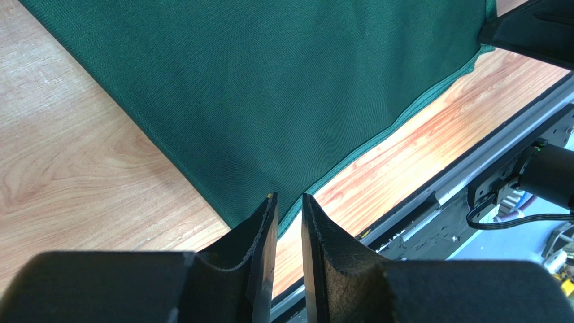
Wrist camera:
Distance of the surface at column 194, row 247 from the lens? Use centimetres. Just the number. 17.8
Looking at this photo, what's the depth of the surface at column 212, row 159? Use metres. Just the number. 0.157
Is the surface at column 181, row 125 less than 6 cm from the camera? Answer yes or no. no
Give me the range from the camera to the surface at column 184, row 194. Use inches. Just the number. 6.3
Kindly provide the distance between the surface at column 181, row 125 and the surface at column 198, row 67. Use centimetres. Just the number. 2.9
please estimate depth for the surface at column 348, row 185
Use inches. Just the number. 8.9
